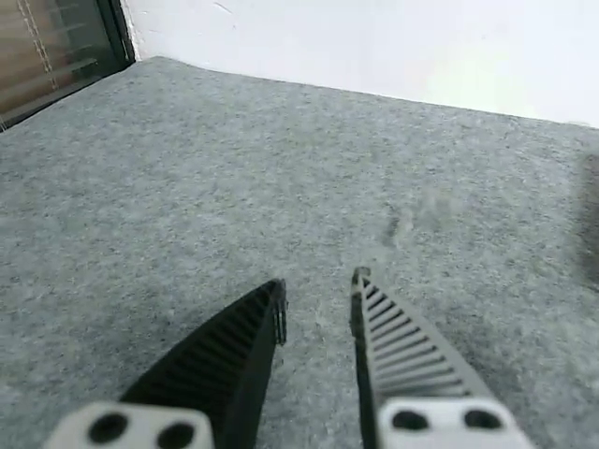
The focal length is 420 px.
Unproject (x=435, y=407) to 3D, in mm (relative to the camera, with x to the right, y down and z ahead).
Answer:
(25, 33, 77)

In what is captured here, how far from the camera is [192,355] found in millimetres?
96

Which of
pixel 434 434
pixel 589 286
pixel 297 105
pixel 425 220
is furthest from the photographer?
pixel 297 105

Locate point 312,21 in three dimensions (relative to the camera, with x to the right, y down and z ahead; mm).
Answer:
(13, -206, 430)

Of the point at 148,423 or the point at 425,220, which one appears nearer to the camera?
the point at 148,423

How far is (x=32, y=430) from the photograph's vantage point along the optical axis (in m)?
0.19

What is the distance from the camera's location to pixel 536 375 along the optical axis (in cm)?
21.0

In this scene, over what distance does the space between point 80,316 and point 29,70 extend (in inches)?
14.15

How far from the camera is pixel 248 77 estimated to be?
496mm

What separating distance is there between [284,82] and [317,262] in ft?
0.93

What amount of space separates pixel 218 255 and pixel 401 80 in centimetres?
27.8

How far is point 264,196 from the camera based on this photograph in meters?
0.32

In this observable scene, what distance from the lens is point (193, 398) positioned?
3.34 inches

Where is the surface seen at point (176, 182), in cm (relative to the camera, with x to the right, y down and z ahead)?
(-9.9, -3.3, 33.9)

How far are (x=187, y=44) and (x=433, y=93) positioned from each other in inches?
11.54

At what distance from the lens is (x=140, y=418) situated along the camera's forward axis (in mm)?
75

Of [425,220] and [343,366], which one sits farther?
[425,220]

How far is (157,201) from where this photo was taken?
0.32 m

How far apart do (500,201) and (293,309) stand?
7.08 inches

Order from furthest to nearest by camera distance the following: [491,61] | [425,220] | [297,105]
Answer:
[297,105]
[491,61]
[425,220]

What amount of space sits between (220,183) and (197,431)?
276 millimetres

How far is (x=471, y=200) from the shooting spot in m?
0.32

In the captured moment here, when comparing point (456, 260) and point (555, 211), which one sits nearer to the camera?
point (456, 260)
